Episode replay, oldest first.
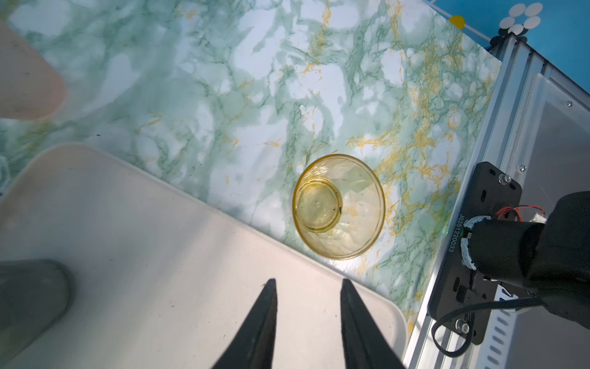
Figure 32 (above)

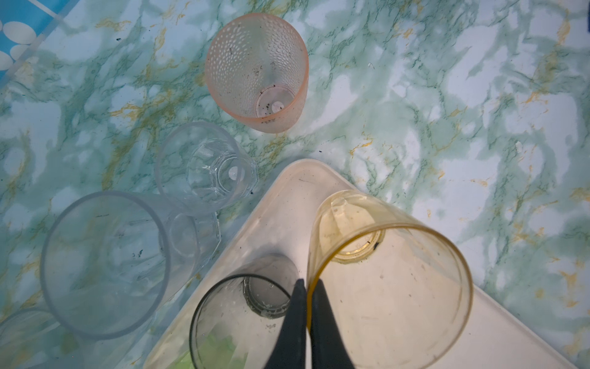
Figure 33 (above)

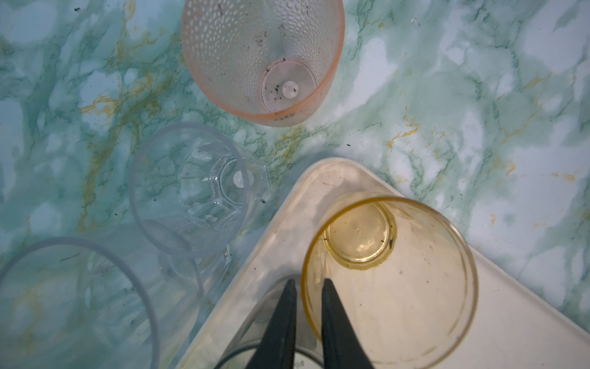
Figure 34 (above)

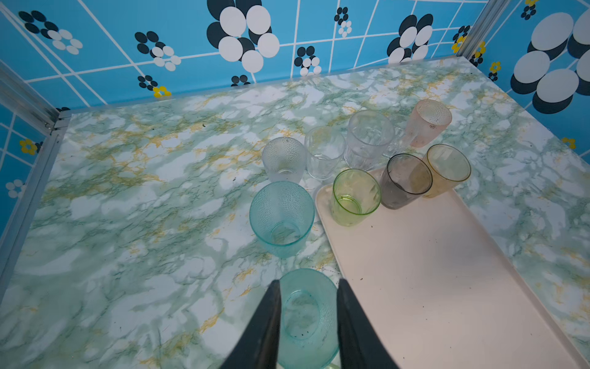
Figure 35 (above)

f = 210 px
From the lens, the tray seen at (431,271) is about 0.333 m away.
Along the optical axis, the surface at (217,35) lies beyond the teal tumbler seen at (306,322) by 0.183 m.
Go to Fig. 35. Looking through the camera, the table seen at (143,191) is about 0.374 m away.
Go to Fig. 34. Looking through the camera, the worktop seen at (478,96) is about 0.159 m away.
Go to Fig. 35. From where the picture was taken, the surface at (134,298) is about 0.292 m away.
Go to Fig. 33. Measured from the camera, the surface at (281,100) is 0.223 m away.
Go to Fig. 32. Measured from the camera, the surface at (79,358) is 0.169 m away.
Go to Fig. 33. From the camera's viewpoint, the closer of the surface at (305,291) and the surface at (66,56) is the surface at (305,291).
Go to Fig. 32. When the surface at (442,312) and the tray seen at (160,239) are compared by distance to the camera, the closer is the tray seen at (160,239).
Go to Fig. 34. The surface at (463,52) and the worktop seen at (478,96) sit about 0.034 m from each other.
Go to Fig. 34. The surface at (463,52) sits 0.159 m from the camera.
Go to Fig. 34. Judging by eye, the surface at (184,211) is 0.179 m from the camera.
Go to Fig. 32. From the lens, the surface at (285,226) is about 0.219 m away.
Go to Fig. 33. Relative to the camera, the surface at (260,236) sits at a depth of 0.211 m.
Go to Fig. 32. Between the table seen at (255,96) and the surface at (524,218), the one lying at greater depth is the surface at (524,218).
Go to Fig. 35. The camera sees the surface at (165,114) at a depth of 0.474 m.
